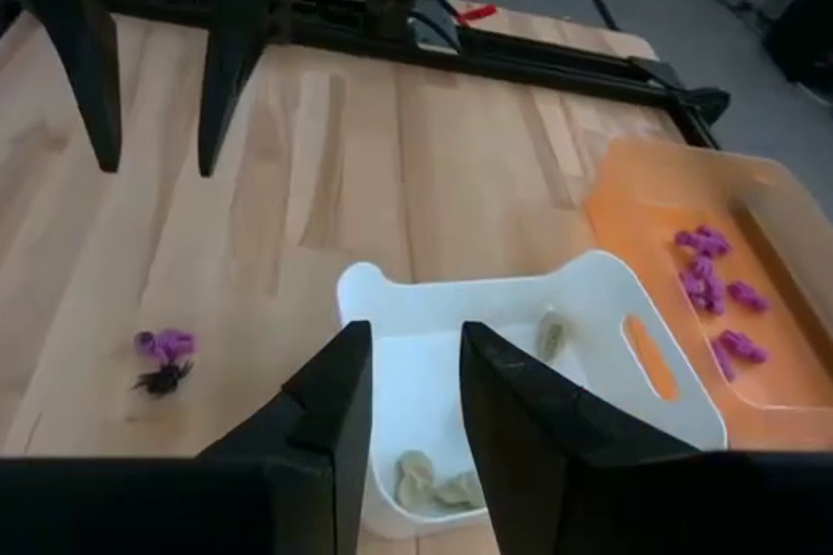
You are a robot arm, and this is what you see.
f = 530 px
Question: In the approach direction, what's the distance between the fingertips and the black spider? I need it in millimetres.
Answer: Only counting the approach direction, the black spider is forward of the fingertip plane by 167 mm.

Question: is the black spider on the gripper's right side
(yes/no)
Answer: No

